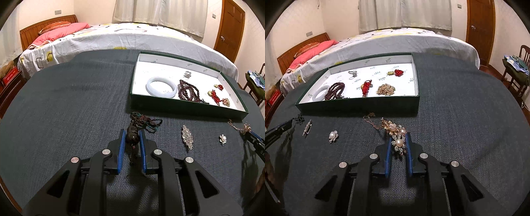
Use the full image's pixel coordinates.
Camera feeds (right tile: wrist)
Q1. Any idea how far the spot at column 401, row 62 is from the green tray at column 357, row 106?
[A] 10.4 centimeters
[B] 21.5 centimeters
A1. [B]

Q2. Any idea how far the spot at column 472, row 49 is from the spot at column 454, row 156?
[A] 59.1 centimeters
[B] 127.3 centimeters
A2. [A]

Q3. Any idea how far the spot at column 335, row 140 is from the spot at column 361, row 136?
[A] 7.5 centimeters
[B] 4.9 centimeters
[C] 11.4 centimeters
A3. [B]

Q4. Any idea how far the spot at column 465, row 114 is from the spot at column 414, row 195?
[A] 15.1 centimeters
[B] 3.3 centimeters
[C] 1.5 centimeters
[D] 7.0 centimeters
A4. [A]

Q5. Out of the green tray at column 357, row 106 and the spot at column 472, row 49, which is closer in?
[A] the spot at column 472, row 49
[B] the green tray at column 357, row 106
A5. [B]

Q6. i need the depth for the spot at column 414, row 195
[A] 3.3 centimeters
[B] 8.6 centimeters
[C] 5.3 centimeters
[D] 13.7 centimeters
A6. [B]

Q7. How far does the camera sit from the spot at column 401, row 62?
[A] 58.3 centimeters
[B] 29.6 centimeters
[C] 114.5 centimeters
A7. [B]

